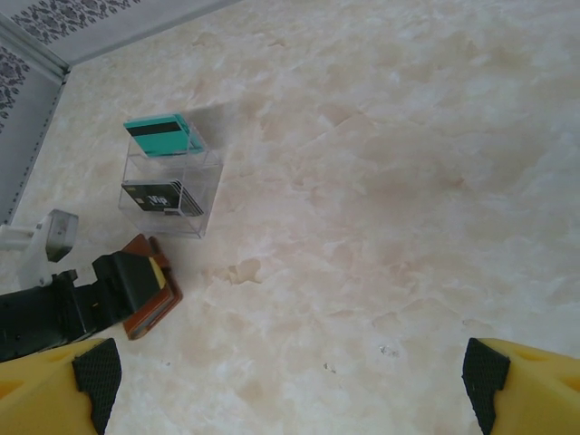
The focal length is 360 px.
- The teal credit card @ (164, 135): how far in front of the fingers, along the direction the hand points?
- Approximately 0.349 meters.
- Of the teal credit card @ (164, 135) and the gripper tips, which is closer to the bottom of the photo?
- The gripper tips are closer to the bottom edge than the teal credit card @ (164, 135).
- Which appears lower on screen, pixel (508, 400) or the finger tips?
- In the photo, pixel (508, 400) appears lower than the finger tips.
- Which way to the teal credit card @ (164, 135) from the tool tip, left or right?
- The answer is left.
